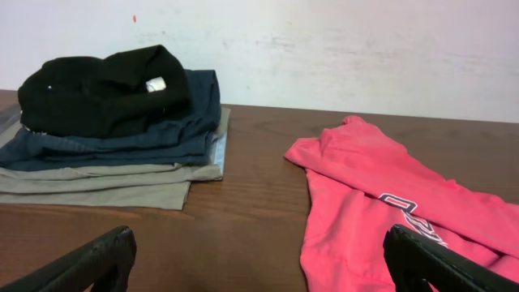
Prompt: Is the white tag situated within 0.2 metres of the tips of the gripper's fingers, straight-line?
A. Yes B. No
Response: B

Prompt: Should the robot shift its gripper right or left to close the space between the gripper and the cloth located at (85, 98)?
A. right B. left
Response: B

